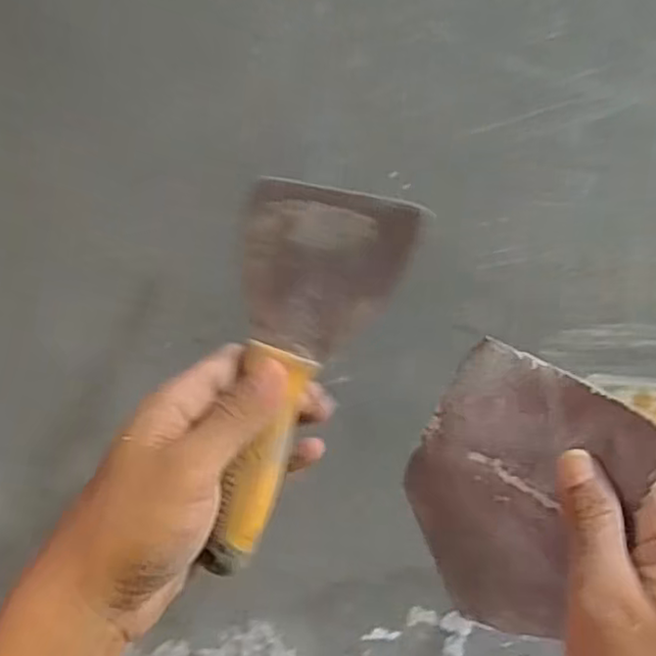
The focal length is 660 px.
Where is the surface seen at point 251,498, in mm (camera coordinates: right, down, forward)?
(-33, 74, 287)

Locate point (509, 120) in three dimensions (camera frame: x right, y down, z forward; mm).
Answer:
(91, -104, 330)

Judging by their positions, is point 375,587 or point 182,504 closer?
point 182,504

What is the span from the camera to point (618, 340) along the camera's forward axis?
364 millimetres

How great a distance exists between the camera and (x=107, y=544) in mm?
243

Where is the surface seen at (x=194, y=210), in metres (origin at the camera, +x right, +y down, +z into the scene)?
(-0.071, -0.063, 0.352)

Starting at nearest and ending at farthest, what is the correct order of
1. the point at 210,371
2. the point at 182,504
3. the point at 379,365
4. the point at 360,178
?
the point at 182,504 → the point at 210,371 → the point at 360,178 → the point at 379,365

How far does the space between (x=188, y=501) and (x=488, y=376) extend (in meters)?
0.144

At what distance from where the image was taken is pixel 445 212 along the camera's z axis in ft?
1.130

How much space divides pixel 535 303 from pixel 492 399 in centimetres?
8.3

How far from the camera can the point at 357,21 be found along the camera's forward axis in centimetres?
31.4

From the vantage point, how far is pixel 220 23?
32.4cm

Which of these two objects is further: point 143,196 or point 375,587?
point 375,587

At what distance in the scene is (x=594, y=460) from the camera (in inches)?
10.87

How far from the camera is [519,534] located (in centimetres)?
30.1

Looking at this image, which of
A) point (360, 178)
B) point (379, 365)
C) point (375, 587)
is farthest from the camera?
point (375, 587)

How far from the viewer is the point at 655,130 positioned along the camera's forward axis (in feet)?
1.079

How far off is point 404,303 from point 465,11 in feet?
0.483

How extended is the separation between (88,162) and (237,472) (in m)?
0.185

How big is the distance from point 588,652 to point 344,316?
6.16 inches

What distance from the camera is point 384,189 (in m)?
0.340

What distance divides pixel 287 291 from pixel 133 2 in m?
0.166

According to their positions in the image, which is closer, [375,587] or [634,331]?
[634,331]
